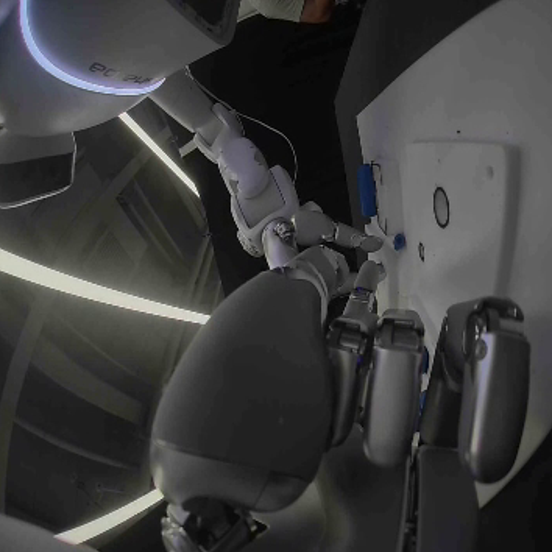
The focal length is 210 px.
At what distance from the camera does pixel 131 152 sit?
2.362 m

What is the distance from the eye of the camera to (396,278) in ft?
0.820

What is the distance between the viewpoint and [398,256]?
23.6 cm

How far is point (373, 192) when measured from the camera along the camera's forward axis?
0.850ft

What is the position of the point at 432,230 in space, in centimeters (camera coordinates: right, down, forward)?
(10.9, -2.8, 12.1)

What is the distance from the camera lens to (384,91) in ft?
0.539

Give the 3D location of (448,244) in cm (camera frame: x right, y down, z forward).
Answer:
(10.5, -1.7, 10.1)

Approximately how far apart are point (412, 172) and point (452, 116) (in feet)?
0.201

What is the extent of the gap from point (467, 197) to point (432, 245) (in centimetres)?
5.4

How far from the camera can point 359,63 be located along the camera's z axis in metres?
0.234

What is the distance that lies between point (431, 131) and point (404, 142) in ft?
0.166

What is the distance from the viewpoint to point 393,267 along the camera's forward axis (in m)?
0.250

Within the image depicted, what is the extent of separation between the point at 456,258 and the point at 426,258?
0.046 m

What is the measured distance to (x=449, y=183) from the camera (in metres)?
0.088

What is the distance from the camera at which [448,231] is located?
0.326 feet

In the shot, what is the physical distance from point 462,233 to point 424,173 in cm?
5.0

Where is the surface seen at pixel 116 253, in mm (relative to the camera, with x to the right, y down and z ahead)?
(-2131, -262, 2373)
